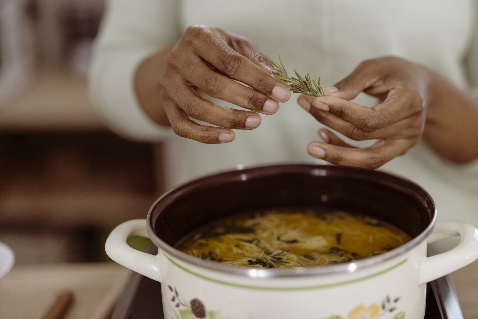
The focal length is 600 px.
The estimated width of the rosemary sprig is 17 mm.
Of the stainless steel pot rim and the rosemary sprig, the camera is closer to the stainless steel pot rim.
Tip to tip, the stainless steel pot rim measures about 178 mm.
